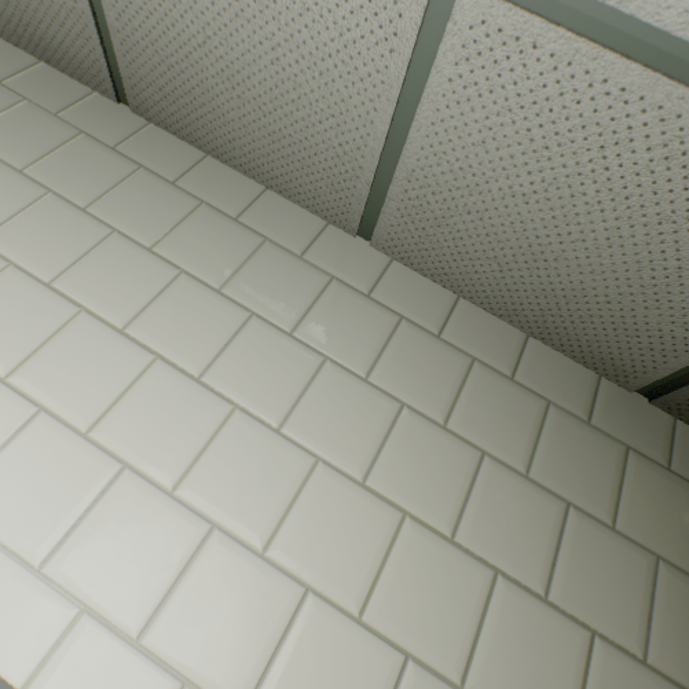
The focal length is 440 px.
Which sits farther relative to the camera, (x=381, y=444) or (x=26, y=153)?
(x=26, y=153)

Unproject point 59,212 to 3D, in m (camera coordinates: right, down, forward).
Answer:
(-0.86, -0.40, 1.31)

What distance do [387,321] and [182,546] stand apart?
0.79m

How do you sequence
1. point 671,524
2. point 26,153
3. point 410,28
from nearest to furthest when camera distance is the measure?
point 410,28, point 671,524, point 26,153

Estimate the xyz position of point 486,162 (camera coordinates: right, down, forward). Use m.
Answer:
(0.34, -0.44, 1.03)

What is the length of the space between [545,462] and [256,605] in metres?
0.82

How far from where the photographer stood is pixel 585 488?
4.00 ft

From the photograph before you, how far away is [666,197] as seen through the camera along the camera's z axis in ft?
2.95

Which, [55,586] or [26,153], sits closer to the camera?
[55,586]

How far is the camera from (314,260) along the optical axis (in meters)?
1.39

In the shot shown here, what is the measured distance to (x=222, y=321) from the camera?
4.08ft

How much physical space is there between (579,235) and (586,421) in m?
0.57

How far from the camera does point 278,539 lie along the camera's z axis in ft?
3.38

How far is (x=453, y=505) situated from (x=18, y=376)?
1.12 m

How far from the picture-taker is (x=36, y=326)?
114cm

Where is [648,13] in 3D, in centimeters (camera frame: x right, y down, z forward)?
(50, -55, 69)

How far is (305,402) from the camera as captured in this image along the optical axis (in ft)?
3.88

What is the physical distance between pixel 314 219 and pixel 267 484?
861 mm

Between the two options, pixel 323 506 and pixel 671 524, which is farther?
pixel 671 524

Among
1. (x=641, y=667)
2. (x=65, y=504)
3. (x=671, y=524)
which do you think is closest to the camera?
(x=65, y=504)

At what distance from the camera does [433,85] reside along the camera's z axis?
952 millimetres

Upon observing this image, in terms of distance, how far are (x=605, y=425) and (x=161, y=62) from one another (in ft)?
5.66

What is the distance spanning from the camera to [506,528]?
44.6 inches
